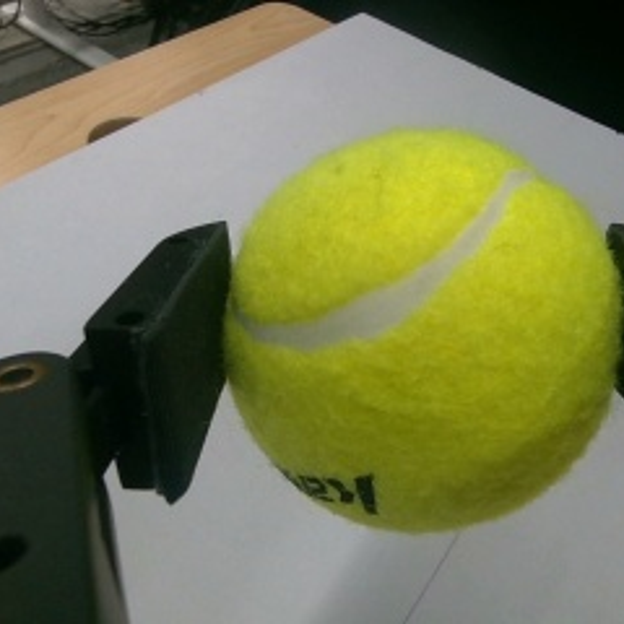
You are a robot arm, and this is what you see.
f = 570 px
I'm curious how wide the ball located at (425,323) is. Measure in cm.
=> I'd say 5.4 cm.
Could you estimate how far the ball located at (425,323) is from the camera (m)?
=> It's 0.064 m away.
